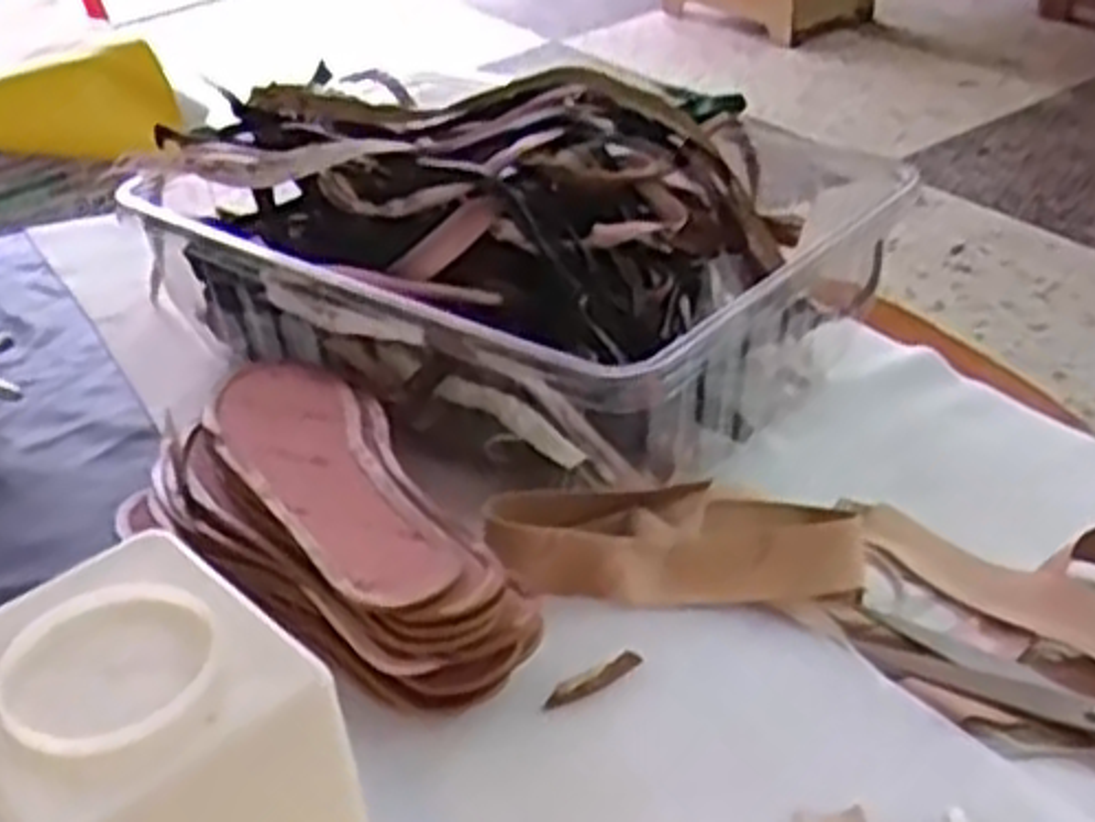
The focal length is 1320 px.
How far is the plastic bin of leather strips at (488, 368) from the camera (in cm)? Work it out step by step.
Edge pixels: (150, 268), (912, 197)
Physical span ≈ 43.5 cm
Apparent span = √((912 − 150)² + (268 − 197)²) = 765 px
Distance = focal length × physical span / apparent span = 1320 × 43.5 / 765 = 75.1 cm
